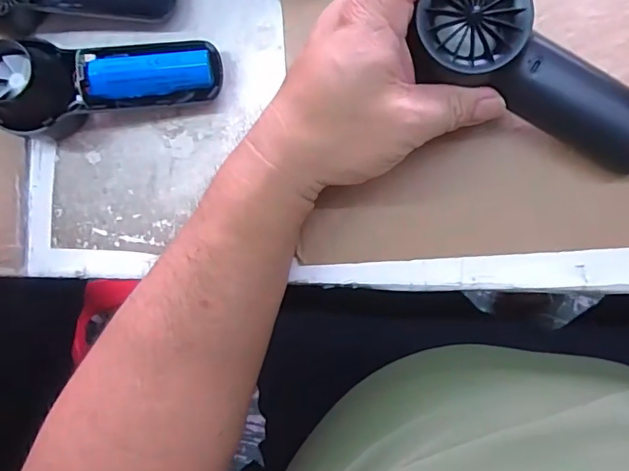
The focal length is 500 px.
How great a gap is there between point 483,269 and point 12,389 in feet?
1.432

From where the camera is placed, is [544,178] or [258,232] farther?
[544,178]

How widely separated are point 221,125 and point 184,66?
0.043m

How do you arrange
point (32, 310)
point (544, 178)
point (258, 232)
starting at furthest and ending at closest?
1. point (32, 310)
2. point (544, 178)
3. point (258, 232)

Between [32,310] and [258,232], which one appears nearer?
[258,232]

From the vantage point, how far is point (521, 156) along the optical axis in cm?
29.1

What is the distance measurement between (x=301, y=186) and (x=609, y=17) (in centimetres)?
20.7

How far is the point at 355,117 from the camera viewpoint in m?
0.238

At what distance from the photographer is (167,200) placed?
13.21 inches

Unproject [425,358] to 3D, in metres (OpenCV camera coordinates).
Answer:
(0.083, 0.092, 0.375)

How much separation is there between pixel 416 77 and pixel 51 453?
27.0 centimetres

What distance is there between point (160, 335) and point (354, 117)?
5.77 inches

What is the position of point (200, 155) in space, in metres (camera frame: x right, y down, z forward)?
(-0.075, -0.053, 0.332)

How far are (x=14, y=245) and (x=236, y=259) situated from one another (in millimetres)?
190

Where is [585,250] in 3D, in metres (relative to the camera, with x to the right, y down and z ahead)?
(0.156, 0.009, 0.285)

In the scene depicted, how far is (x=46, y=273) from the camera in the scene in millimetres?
348

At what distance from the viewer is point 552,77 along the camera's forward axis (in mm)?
255

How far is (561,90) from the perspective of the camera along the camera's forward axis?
25.5cm

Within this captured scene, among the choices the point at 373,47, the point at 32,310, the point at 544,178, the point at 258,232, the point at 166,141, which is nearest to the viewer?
the point at 373,47

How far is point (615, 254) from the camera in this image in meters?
0.282

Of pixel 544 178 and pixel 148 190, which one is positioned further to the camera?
pixel 148 190

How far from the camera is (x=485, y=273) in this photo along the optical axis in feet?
0.968

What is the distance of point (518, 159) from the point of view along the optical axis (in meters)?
0.291
